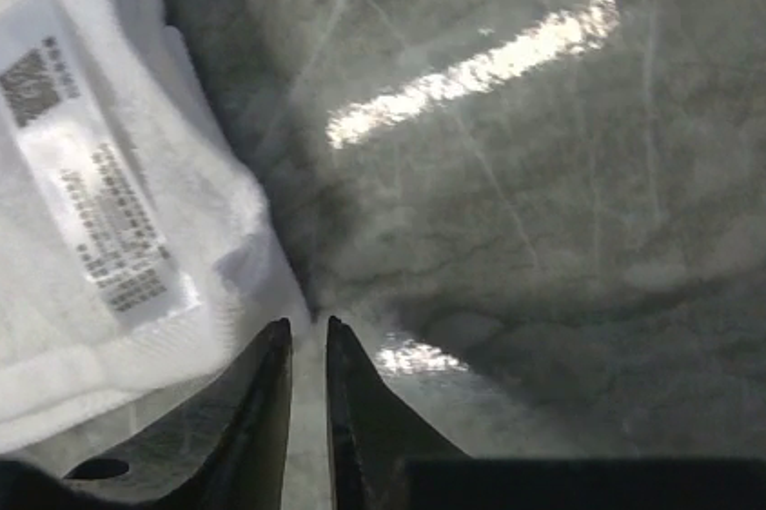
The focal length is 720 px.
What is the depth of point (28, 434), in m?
0.254
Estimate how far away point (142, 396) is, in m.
0.219
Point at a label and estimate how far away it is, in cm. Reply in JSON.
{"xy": [89, 186], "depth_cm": 16.9}
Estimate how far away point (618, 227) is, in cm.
12.3
